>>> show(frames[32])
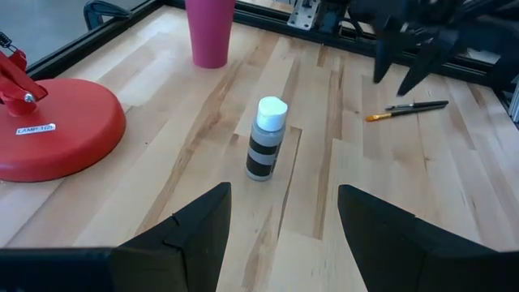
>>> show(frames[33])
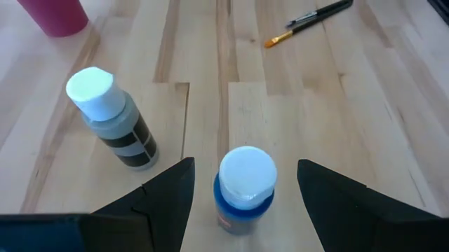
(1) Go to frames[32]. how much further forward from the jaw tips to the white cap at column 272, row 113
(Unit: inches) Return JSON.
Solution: {"estimate_in": 5.3}
